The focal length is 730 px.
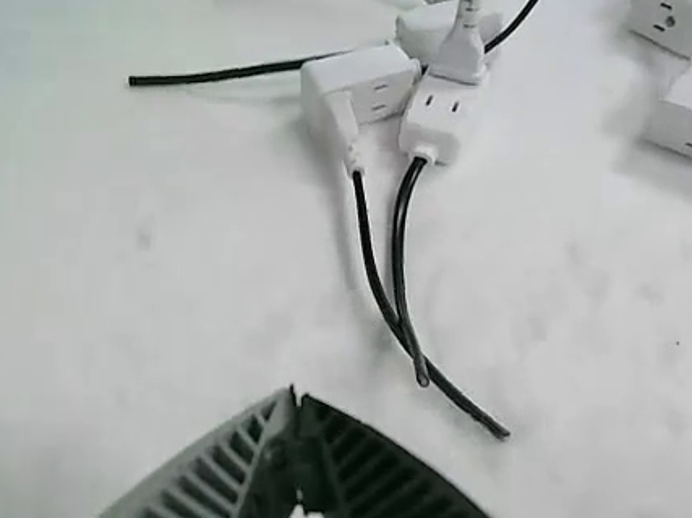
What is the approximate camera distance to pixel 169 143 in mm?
375

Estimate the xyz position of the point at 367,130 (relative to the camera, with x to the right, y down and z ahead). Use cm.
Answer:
(1.1, -6.5, 36.9)

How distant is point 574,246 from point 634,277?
0.03 meters

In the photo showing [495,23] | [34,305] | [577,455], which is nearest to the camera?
[577,455]

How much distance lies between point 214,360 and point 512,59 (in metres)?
0.23

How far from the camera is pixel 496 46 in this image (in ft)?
1.32

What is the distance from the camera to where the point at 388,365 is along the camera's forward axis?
0.952 feet

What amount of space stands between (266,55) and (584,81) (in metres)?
0.17

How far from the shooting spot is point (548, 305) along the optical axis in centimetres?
30.0

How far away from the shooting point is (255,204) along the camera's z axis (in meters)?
0.34

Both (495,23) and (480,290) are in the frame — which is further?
(495,23)

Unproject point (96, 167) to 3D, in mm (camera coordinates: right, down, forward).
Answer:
(-125, -46, 368)

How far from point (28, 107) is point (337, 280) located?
0.21 metres

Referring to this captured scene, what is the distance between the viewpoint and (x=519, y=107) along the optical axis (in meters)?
0.37

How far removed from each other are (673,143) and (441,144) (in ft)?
0.36

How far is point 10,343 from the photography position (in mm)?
310

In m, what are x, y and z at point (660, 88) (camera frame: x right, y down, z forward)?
(0.160, -0.087, 0.376)

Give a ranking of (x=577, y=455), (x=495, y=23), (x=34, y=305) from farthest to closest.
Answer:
(x=495, y=23) → (x=34, y=305) → (x=577, y=455)

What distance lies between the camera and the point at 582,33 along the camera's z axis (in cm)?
40.6

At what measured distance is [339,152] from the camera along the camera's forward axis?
345mm

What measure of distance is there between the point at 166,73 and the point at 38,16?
0.11 m

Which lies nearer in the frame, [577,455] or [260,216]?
[577,455]

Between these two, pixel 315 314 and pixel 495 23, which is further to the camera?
pixel 495 23
